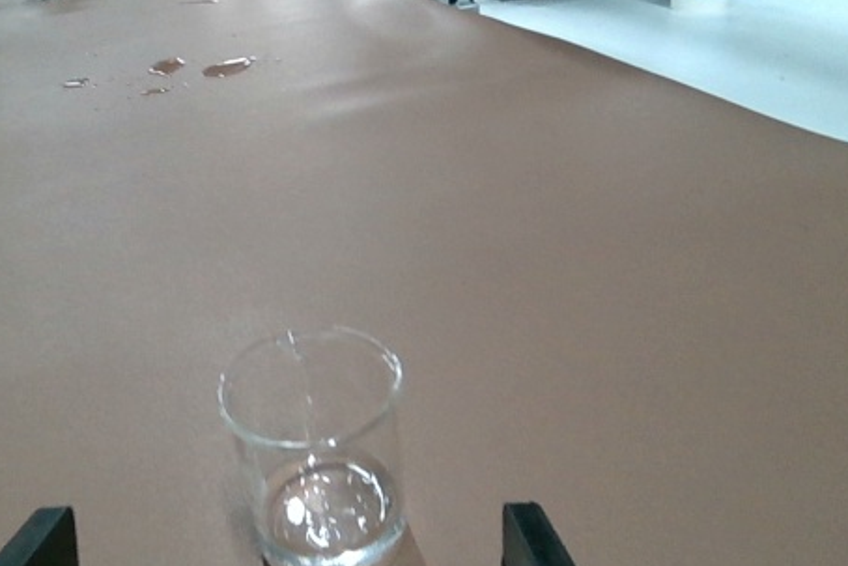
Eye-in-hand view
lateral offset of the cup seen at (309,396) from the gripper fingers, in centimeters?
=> right 0.2 cm
